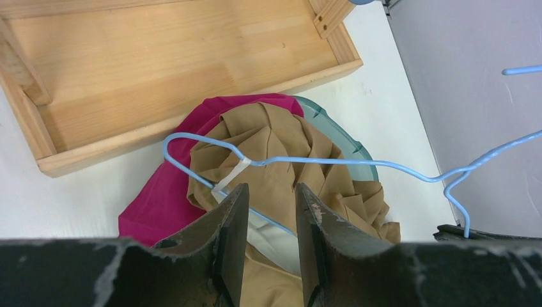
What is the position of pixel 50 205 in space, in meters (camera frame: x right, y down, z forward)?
(-0.287, 0.065, 0.348)

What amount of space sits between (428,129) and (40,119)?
2.779 ft

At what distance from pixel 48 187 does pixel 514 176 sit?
885mm

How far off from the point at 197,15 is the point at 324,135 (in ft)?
1.033

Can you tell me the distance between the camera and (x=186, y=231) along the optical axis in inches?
3.35

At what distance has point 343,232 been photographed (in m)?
0.082

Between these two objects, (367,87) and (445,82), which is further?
(445,82)

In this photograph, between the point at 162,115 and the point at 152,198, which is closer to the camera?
the point at 152,198

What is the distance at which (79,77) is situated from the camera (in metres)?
0.387

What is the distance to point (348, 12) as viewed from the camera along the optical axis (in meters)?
0.544

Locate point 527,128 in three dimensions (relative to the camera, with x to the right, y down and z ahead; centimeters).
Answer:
(54.4, -5.6, 59.1)

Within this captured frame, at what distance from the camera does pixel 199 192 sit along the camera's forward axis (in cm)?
27.9

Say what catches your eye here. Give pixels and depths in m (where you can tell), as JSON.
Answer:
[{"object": "tan skirt", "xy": [281, 147], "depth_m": 0.334}, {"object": "blue wire hanger", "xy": [333, 161]}]

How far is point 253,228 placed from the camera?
228 mm

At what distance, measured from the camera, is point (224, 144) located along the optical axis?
0.296 metres

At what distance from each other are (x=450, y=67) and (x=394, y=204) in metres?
0.390

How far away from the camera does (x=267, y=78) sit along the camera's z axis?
523 millimetres

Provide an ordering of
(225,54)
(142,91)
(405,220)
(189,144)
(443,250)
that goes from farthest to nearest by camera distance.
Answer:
1. (405,220)
2. (225,54)
3. (142,91)
4. (189,144)
5. (443,250)
